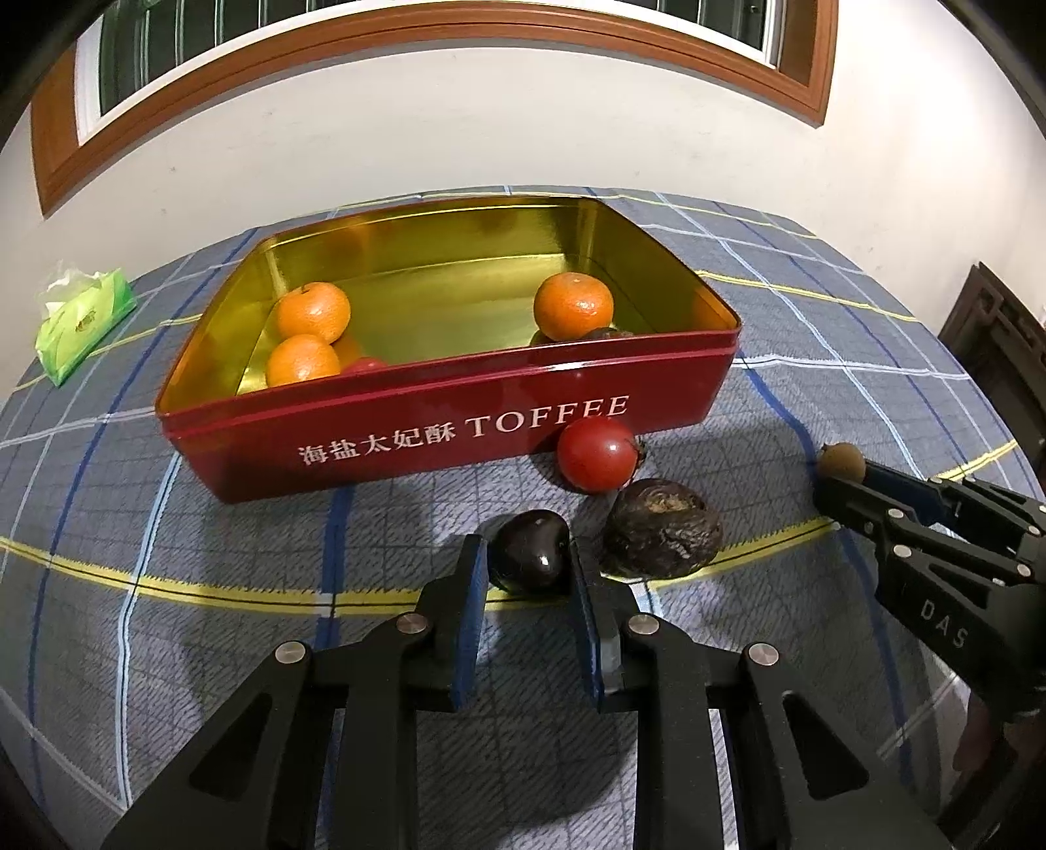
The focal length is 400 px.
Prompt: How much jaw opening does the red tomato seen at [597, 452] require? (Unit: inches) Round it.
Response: Close to 1 inch.

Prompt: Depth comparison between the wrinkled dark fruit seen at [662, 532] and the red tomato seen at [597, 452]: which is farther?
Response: That would be the red tomato.

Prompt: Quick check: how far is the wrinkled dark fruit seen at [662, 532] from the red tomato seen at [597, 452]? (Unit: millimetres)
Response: It comes to 37 millimetres.

